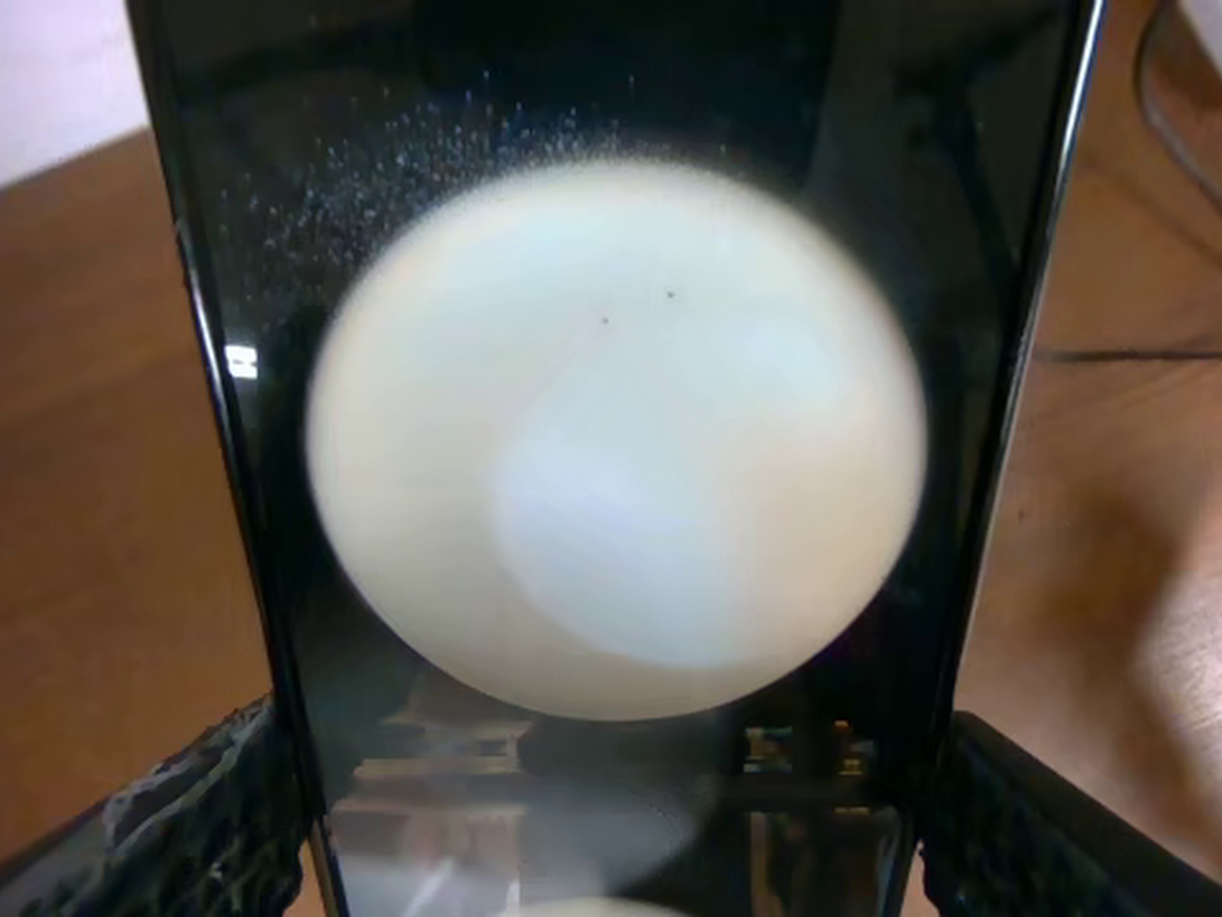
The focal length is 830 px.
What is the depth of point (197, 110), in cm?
6.5
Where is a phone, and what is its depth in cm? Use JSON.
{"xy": [617, 459], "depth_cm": 7.4}
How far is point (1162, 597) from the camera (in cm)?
47.1
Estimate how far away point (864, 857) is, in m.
0.096
